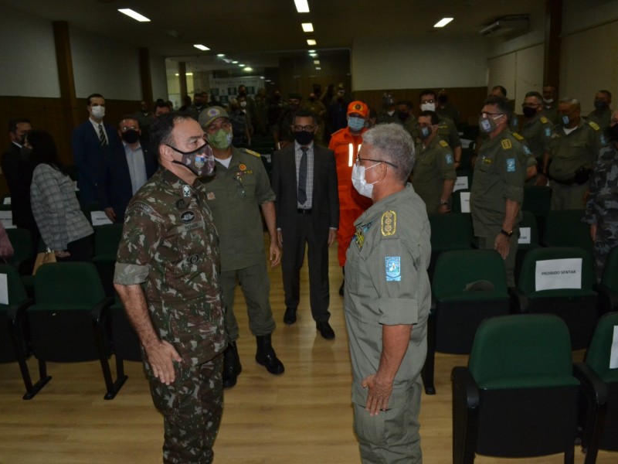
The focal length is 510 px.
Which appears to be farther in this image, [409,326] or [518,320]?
[518,320]

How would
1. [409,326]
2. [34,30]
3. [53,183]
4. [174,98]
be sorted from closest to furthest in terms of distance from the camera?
1. [409,326]
2. [53,183]
3. [34,30]
4. [174,98]

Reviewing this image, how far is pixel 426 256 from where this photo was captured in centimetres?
175

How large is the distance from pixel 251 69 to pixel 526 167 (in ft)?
55.8

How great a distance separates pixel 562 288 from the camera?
3.20 m

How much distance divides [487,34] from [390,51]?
3.28 meters

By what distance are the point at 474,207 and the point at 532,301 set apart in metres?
0.98

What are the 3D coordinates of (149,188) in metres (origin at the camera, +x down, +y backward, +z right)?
(-0.17, -1.96, -0.61)

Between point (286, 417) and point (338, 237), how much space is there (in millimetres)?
1884

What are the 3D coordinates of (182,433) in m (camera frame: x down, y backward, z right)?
(0.83, -2.11, -0.52)

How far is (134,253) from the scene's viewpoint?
186cm

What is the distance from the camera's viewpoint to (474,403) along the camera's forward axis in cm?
212

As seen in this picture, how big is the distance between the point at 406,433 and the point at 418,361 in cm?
27

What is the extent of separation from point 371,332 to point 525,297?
1.74 m

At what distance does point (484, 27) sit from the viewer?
1394 centimetres

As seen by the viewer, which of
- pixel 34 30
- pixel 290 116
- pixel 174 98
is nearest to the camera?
pixel 290 116

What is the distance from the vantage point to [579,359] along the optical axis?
3.62m

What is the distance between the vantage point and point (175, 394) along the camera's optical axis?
6.78 ft

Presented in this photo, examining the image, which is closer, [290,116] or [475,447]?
[475,447]

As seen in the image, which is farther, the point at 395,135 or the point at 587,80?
the point at 587,80

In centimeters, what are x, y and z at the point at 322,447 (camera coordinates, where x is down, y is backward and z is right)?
(116, -275, 7)

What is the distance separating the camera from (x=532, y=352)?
2281 mm

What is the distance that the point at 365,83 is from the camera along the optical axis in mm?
16492
